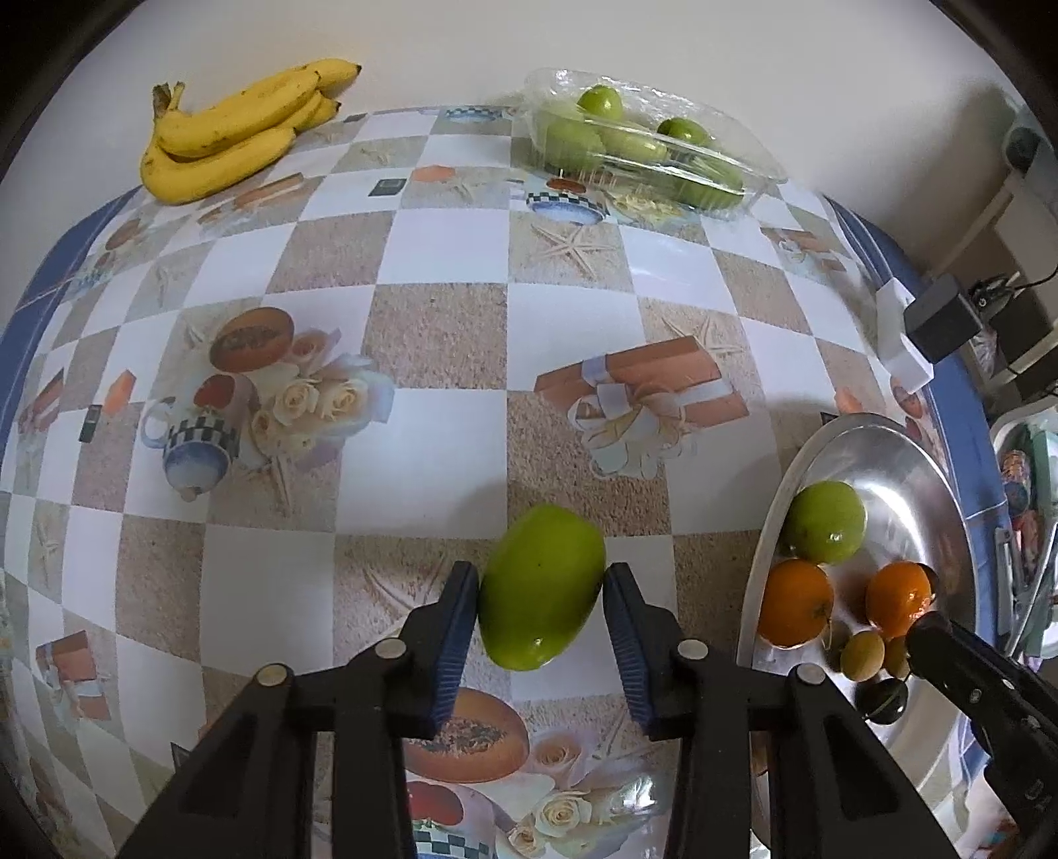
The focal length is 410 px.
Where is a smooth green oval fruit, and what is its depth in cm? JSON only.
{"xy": [541, 587], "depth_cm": 11.0}
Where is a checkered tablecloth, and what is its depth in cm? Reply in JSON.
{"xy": [437, 332], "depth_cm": 17.2}
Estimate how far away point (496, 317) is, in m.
0.177
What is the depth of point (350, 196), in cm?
19.7
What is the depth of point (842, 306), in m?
0.233
